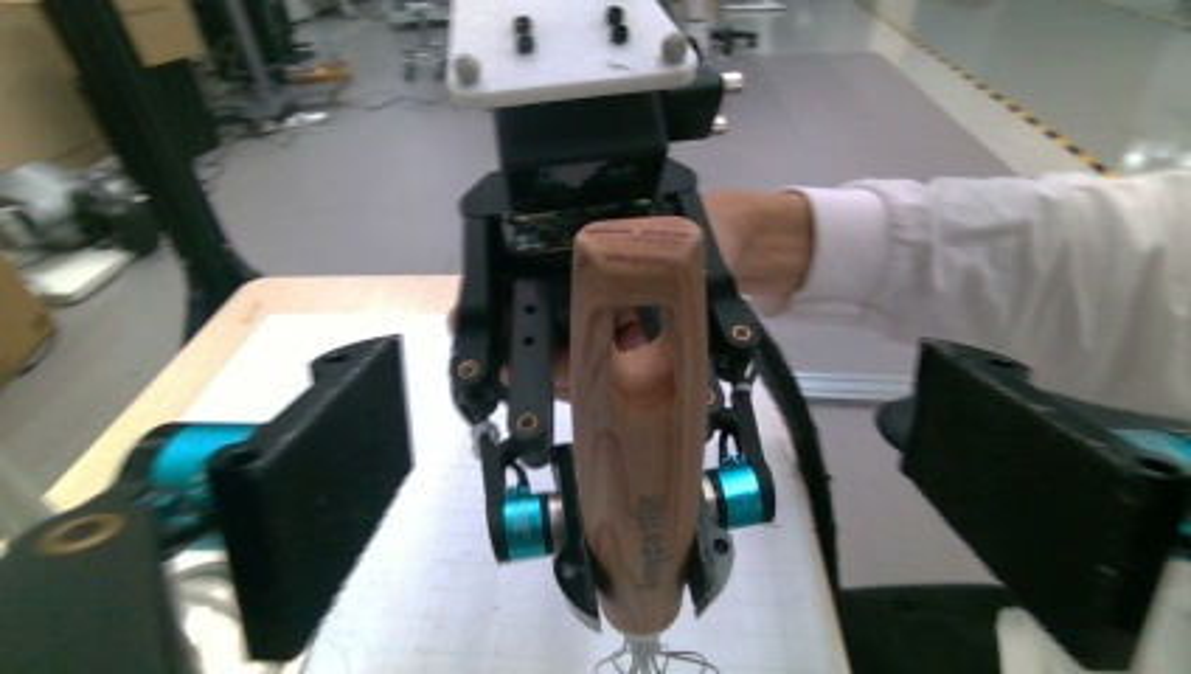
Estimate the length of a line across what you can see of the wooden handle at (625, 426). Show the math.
Real size ≈ 2.1 cm
Opposite edges: (574, 426), (703, 426)
Apparent size = 703 − 574 = 129 px
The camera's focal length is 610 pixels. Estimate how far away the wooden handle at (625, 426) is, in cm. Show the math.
Distance from the camera = focal length × real size ÷ apparent size = 610 × 2.1 ÷ 129 = 9.9 cm
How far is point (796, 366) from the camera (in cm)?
144.2
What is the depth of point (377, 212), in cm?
215.6
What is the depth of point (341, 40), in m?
4.108
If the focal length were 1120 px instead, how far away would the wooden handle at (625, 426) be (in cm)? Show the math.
Distance from the camera = focal length × real size ÷ apparent size = 1120 × 2.1 ÷ 129 = 18.2 cm
